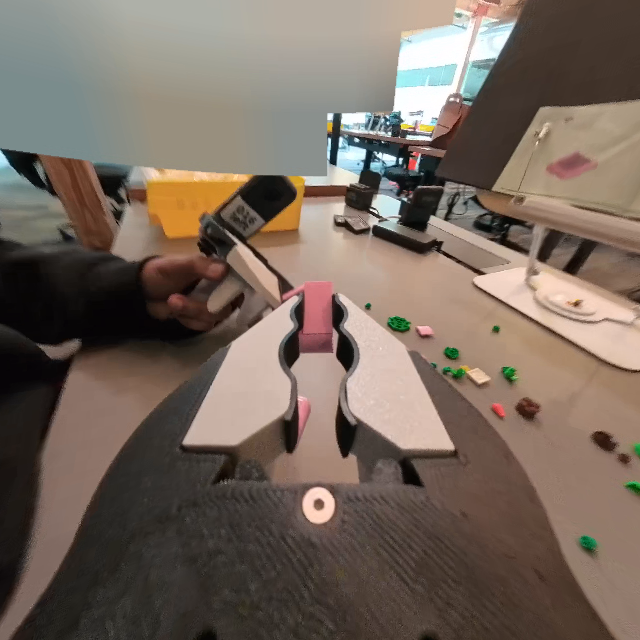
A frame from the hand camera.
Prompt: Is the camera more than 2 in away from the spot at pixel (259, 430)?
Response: yep

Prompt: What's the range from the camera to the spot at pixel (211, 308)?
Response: around 8.7 in

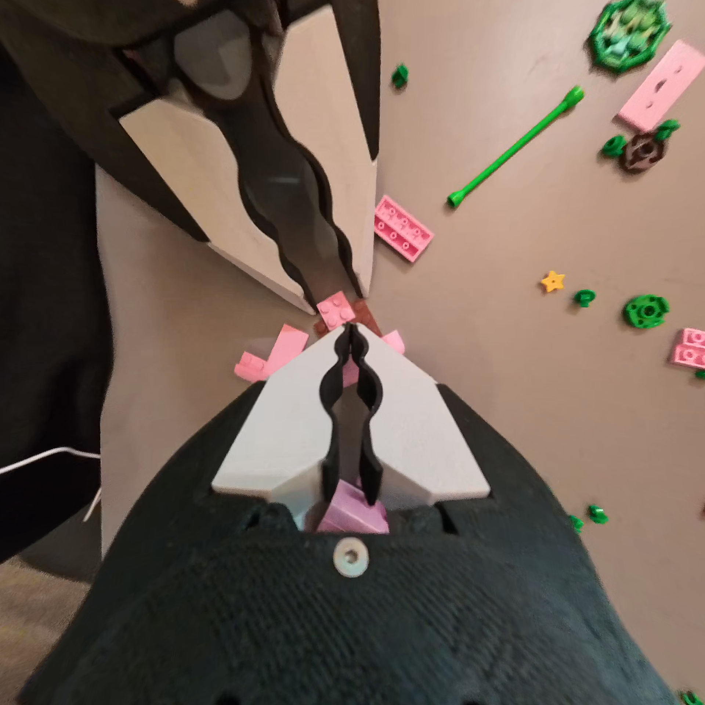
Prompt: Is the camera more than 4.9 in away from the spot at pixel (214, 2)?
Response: nope

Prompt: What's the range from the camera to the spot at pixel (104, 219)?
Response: around 7.1 in

